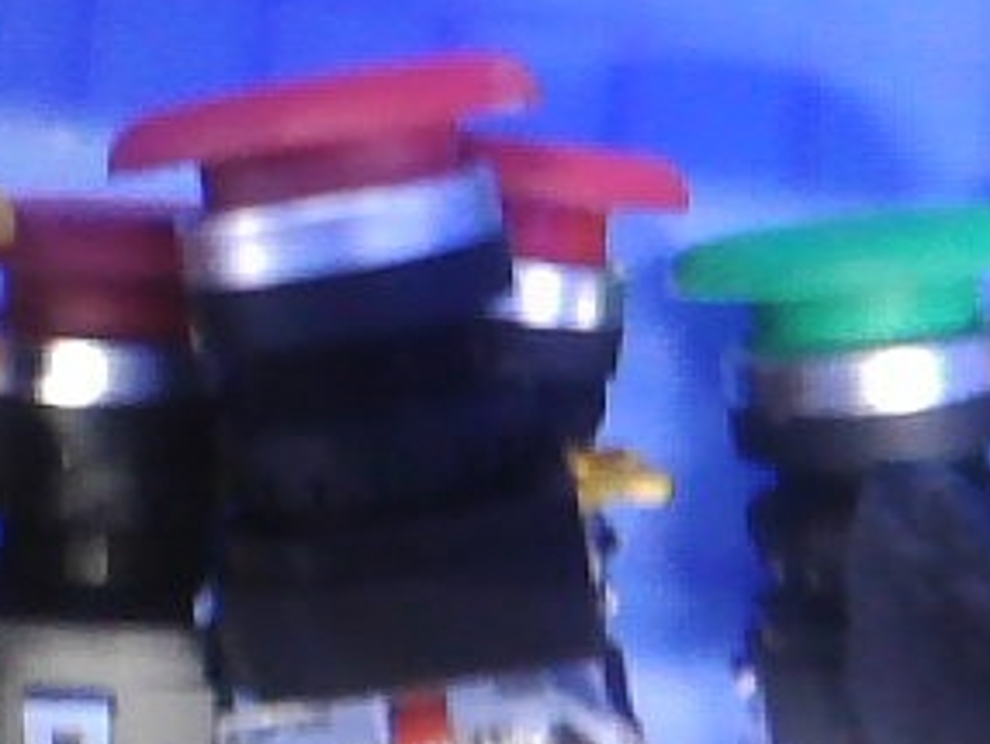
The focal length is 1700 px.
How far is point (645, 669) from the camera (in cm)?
18.2
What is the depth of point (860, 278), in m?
0.16
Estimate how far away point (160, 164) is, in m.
0.14
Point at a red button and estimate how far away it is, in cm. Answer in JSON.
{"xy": [358, 129], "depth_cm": 13.1}
